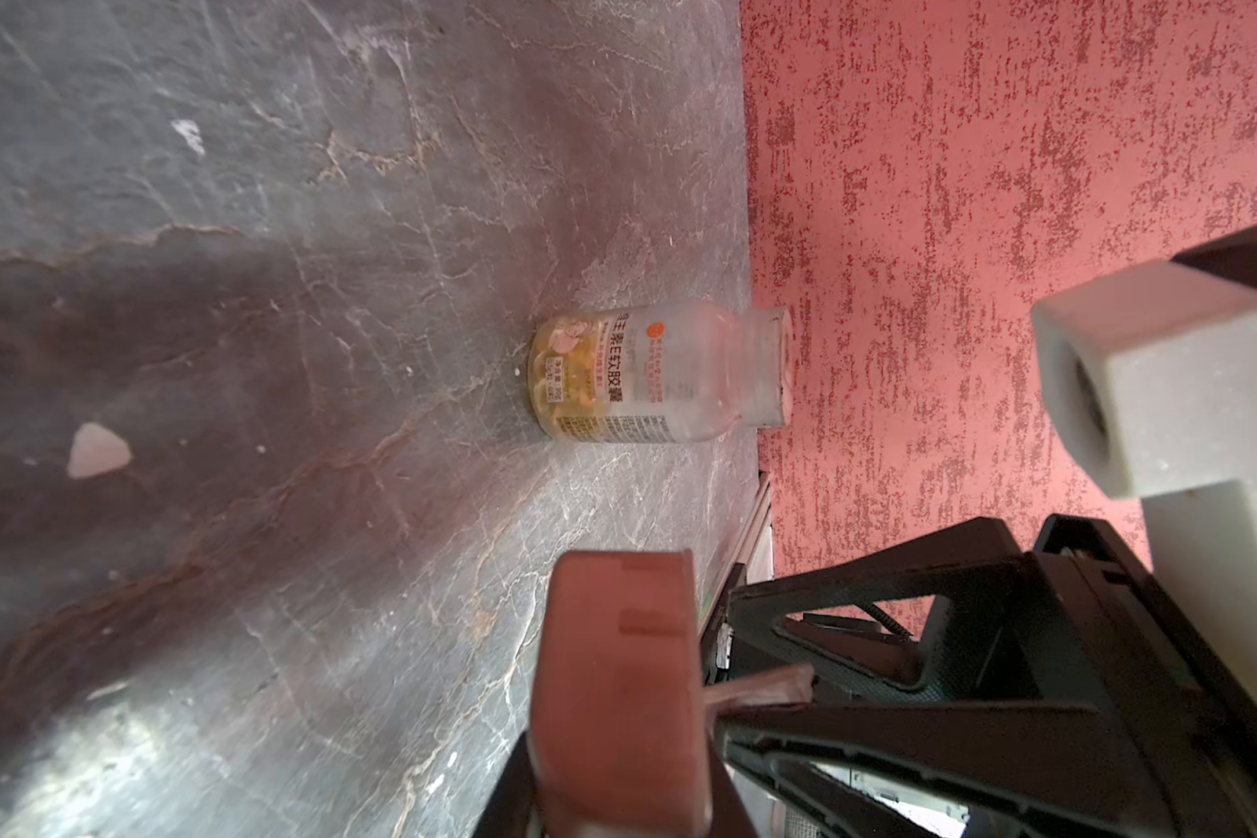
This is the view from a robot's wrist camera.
Report the depth value at the white bottle near (671, 372). -> ~7.2 inches
What's the real length of the white bottle near (671, 372), longest dimension? -> ~3.8 inches
